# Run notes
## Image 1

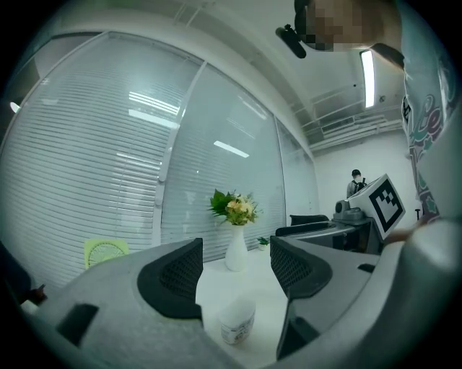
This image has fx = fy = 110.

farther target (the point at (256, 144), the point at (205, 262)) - the point at (256, 144)
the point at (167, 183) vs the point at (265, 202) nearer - the point at (167, 183)
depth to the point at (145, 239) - 32.3 cm
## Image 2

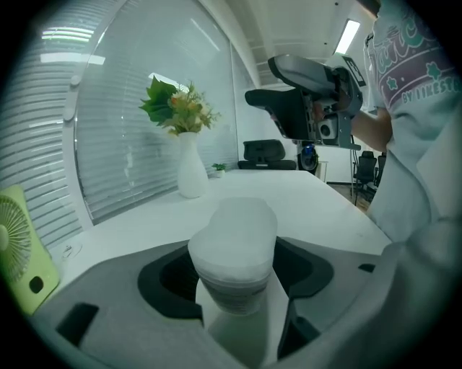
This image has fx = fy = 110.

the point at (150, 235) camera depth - 15.6 cm
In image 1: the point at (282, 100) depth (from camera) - 190.4 cm
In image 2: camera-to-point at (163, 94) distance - 18.4 cm
